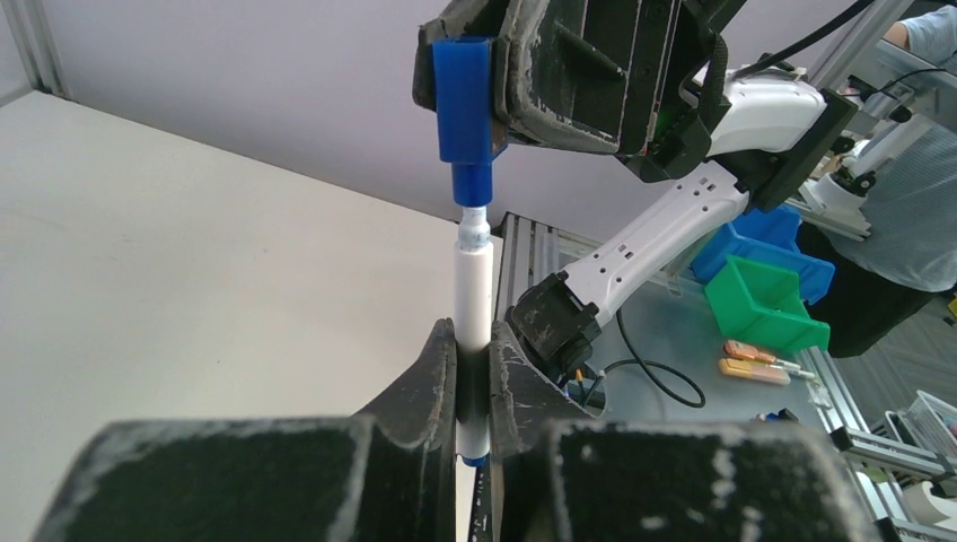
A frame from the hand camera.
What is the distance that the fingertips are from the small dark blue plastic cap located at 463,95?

The gap is 7.7cm.

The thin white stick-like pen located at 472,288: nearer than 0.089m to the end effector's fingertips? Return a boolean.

True

